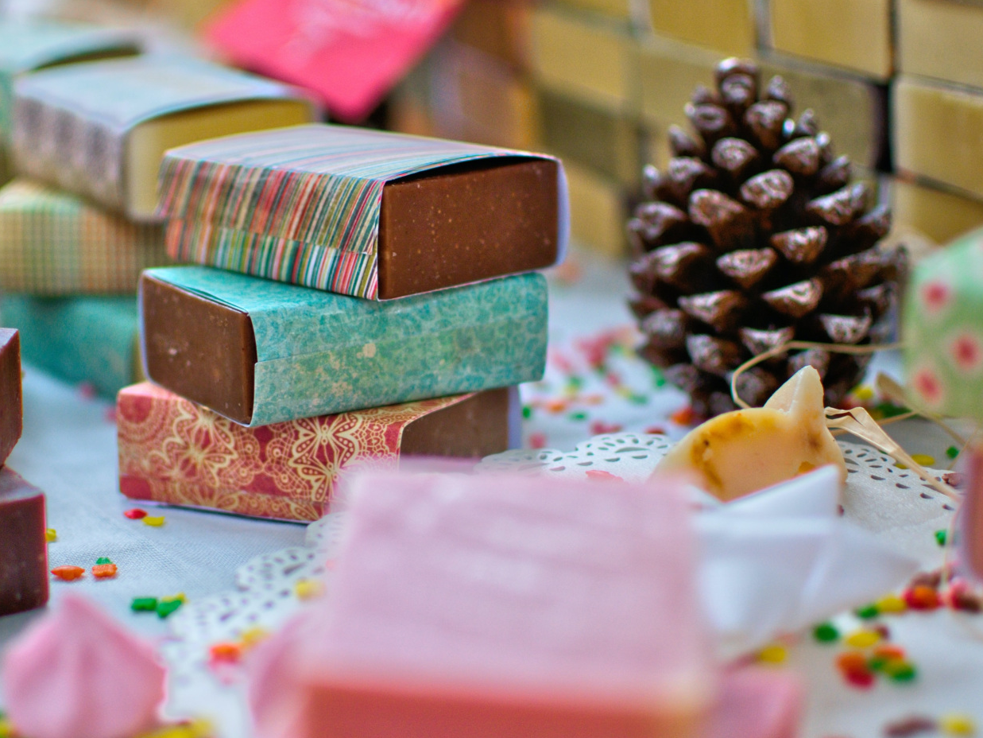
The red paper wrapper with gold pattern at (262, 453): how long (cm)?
about 8 cm
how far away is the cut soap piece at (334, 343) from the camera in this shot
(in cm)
about 47 cm
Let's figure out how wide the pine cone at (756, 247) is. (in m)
about 0.06 m
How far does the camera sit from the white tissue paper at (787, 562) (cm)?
about 40 cm
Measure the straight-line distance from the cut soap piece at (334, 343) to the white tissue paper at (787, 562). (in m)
about 0.11 m
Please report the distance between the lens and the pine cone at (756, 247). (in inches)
about 19 in
